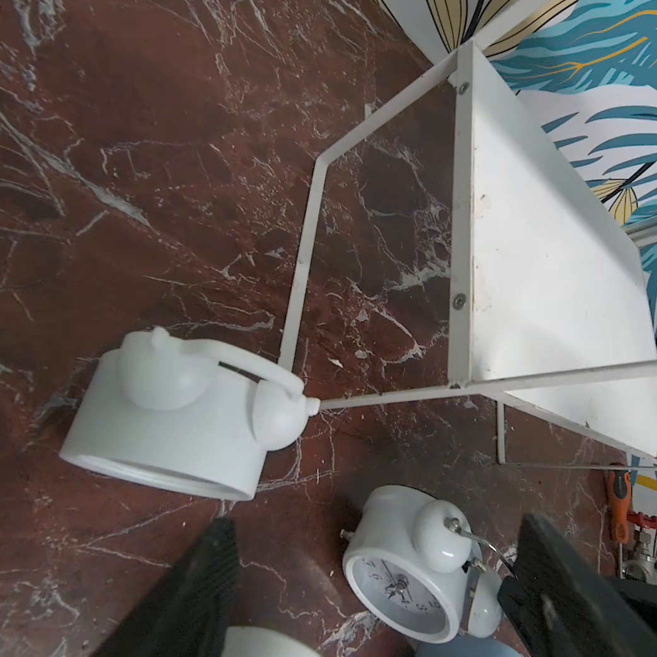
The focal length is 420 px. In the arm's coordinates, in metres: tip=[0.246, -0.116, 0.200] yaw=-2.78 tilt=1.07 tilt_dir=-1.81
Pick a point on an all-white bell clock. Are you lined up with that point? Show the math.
All-white bell clock: at (166, 433)
Going straight down, the gripper lands at: (115, 490)
Offset right in the image ≈ -0.010 m, after correcting for the viewing angle (in raw pixels, the point is right of the landing spot)
Offset up in the image ≈ 0.023 m
Image right, in the arm's axes = (cos(yaw), sin(yaw)) = (cos(-2.78), sin(-2.78)) = (-0.935, -0.354)
Image up, in the arm's axes = (-sin(yaw), cos(yaw)) = (0.354, -0.935)
Move = offset right × image right + offset up × image up = -0.010 × (-0.935, -0.354) + 0.023 × (0.354, -0.935) = (0.017, -0.018) m
Goal = tip + move = (0.246, -0.116) + (0.017, -0.018) = (0.263, -0.134) m
Distance to move = √(0.017² + (-0.018)²) = 0.025 m
Lined up (within 0.02 m)? 0.025 ≥ 0.02, so no
